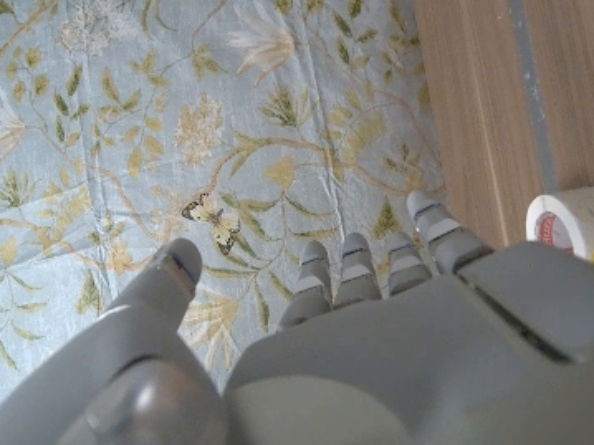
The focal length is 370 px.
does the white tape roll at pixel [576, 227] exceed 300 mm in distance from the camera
nope
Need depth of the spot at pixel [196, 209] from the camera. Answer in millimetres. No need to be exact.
roughly 505 mm
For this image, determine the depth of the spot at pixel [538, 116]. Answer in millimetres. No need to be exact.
roughly 287 mm
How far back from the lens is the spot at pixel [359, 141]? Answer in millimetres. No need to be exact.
roughly 522 mm
